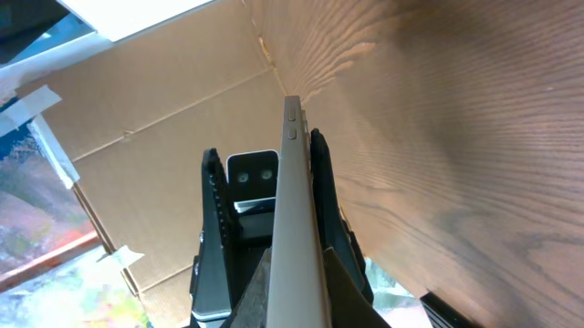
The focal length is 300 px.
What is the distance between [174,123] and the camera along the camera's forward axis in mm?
759

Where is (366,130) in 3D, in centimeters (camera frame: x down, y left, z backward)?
(-4.5, -10.9, -42.0)

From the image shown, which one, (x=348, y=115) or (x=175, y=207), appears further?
(x=175, y=207)

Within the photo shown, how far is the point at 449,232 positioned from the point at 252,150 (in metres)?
0.545

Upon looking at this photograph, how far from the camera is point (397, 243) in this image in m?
0.522

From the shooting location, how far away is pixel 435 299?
47.2cm

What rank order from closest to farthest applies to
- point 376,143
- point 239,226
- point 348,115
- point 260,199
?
point 239,226 < point 260,199 < point 376,143 < point 348,115

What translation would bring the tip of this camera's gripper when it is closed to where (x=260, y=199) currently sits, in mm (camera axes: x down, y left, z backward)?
(-8, 20, -118)

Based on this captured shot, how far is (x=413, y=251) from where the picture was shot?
46.6 cm

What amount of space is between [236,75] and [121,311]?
68.7cm

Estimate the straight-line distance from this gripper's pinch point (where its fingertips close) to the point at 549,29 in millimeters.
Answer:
175

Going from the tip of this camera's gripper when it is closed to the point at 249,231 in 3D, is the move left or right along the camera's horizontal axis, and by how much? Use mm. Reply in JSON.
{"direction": "left", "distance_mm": 24}

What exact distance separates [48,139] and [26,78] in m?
0.154

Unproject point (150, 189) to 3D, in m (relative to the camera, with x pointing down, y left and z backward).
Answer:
(0.070, 0.358, -0.759)

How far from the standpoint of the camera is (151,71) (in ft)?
2.448

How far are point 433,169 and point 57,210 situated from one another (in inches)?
33.59

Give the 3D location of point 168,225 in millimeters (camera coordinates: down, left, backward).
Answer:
(164, 315, -769)

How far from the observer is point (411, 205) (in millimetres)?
396

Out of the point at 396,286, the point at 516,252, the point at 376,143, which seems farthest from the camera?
the point at 396,286

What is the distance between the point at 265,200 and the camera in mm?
213

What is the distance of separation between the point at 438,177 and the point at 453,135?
2.59 inches

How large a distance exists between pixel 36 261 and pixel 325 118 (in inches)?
31.23

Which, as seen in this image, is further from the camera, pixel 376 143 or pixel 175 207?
pixel 175 207

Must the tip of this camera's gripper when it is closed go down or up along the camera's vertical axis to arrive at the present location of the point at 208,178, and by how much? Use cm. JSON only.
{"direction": "up", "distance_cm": 2.8}

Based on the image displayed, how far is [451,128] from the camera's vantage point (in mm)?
252

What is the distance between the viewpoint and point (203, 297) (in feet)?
0.424
